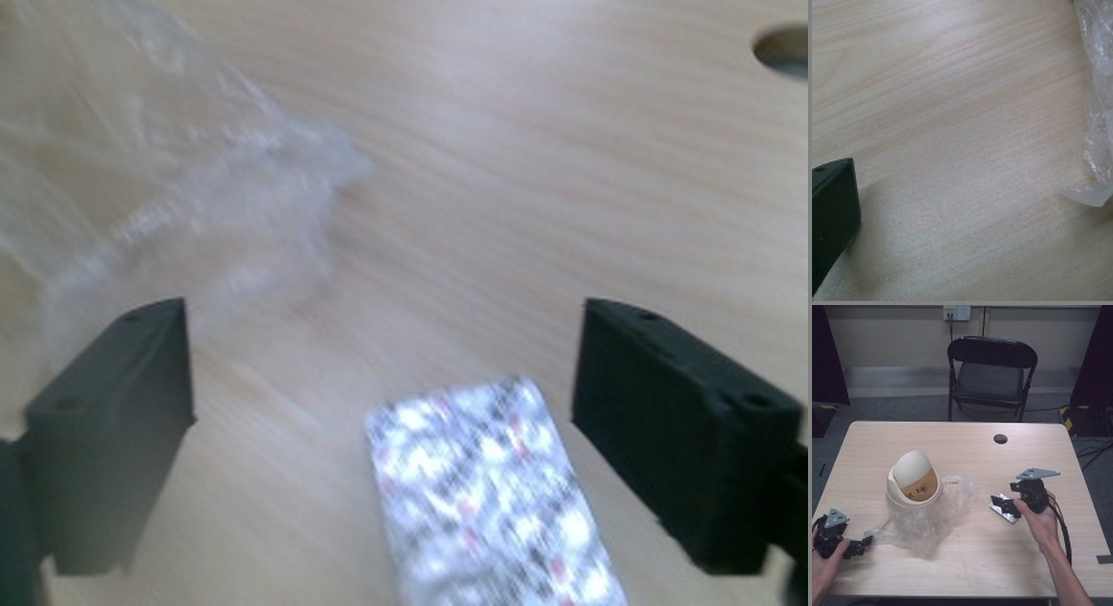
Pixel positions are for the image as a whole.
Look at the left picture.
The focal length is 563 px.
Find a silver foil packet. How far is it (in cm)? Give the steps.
Pixel: (491, 496)
Opposite edges: (384, 529), (580, 489)
Apparent span = √((580 − 384)² + (529 − 489)²) = 200 px
True span ≈ 5.8 cm
Depth = focal length × true span ÷ apparent span = 563 × 5.8 ÷ 200 = 16.3 cm
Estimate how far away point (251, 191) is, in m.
0.19
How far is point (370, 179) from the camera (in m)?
0.26
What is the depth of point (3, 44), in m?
0.17
